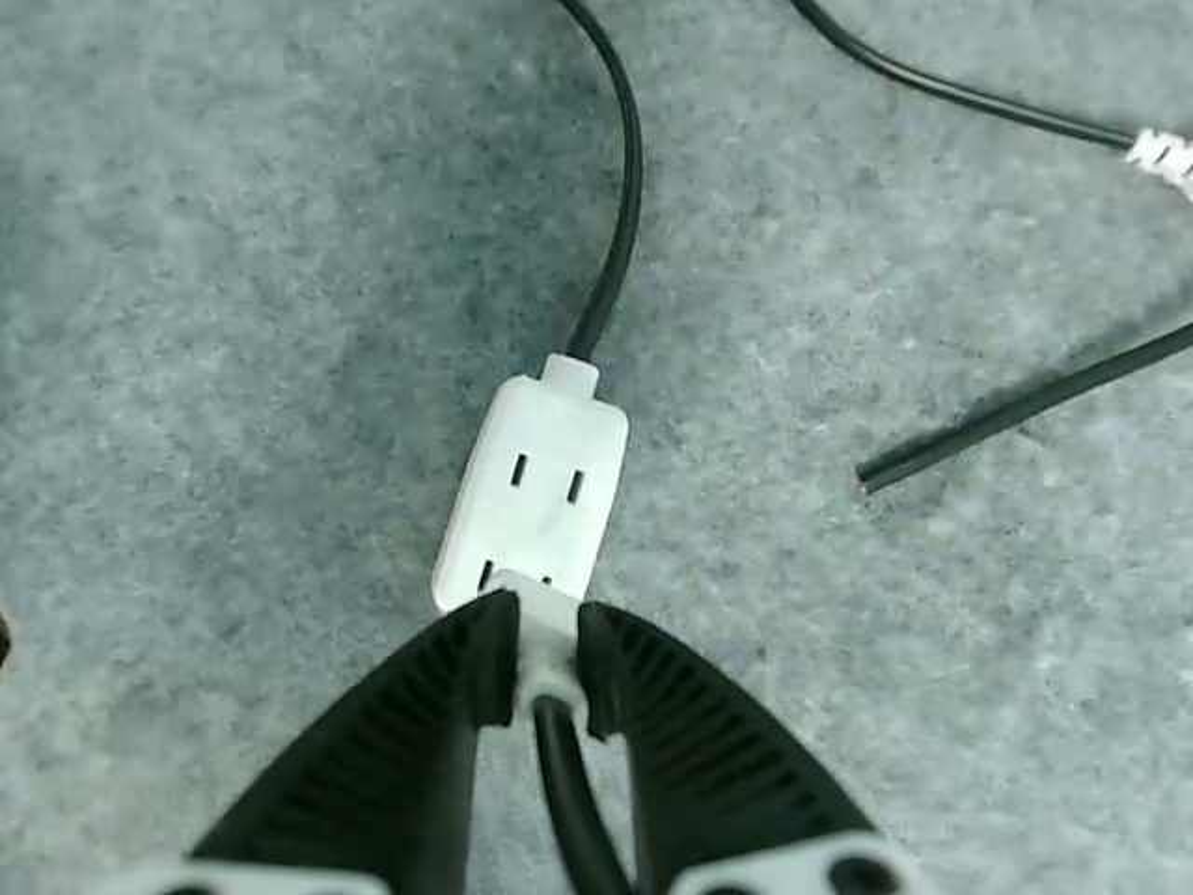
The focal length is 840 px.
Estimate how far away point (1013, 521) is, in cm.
19.4
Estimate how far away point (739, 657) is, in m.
0.186
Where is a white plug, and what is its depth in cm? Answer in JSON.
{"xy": [543, 653], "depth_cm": 12.3}
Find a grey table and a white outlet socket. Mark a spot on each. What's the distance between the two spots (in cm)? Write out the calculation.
Grey table: pixel (226, 280), depth ≈ 18.1 cm
White outlet socket: pixel (535, 481), depth ≈ 16.5 cm
Offset in the image plane ≈ 8.0 cm
Depth offset = 18.1 - 16.5 = 1.6 cm
Distance = √(offset in the image plane² + depth offset²) = √(8.0² + 1.6²) = 8.2 cm
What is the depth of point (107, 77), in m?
0.179
